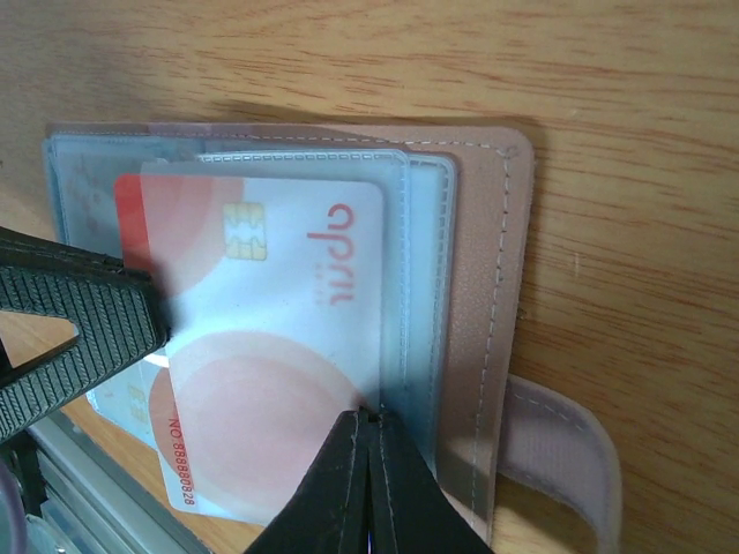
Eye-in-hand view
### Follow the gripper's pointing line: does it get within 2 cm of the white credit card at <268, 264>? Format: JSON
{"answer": false}

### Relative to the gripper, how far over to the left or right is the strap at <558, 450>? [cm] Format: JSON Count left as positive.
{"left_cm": -3.3}

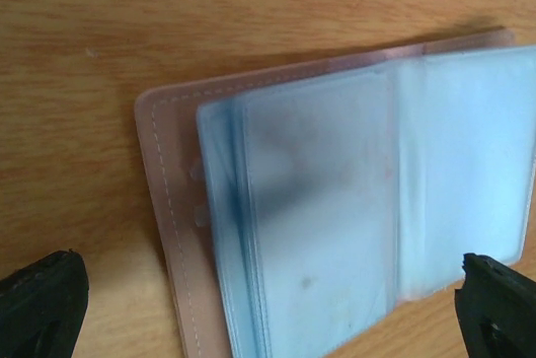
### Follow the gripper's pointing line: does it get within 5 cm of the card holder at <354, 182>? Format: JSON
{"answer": true}

